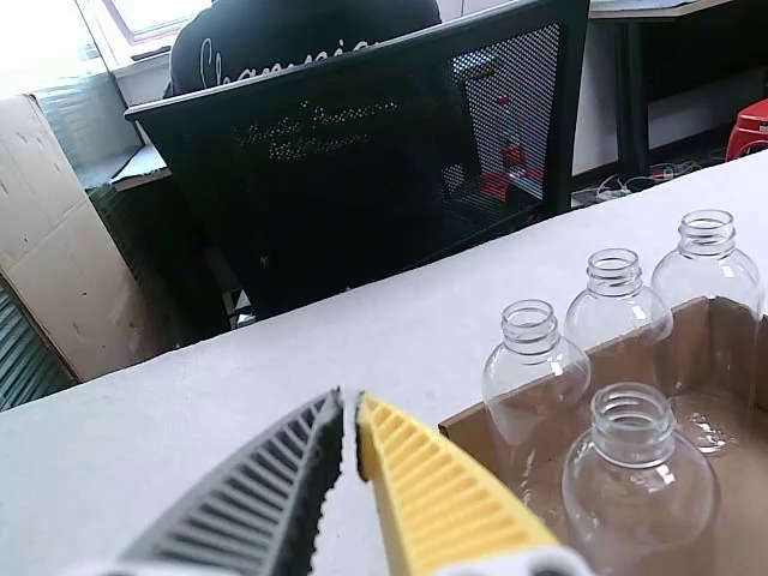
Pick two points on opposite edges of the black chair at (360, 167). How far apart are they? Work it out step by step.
Real span ≈ 49.8 cm
Opposite edges: (198, 213), (576, 107)
Span in the image = √((576 - 198)² + (213 - 107)²) = 393 px
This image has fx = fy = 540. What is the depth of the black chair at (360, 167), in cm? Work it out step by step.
Depth = focal length × real span / span in the image = 540 × 49.8 / 393 = 68.4 cm
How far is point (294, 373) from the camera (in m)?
0.44
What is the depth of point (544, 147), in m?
0.73
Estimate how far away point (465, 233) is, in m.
0.78
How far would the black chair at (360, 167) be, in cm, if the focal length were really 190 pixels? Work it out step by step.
Depth = focal length × real span / span in the image = 190 × 49.8 / 393 = 24.1 cm
